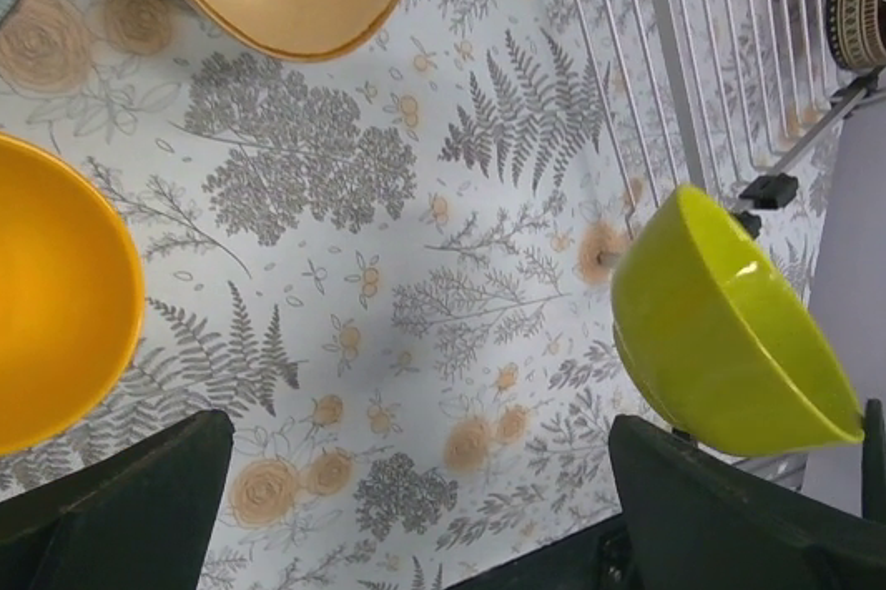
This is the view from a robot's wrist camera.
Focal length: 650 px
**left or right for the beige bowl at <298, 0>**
Left.

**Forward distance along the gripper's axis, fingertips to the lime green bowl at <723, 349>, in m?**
About 0.053 metres.

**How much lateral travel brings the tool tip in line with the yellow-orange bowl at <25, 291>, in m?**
Left by 0.152 metres.

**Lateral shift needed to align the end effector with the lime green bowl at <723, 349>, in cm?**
Right by 9.9 centimetres.

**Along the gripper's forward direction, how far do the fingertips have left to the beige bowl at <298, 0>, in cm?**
About 21.9 centimetres.

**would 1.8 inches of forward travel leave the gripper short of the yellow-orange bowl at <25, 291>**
Yes.

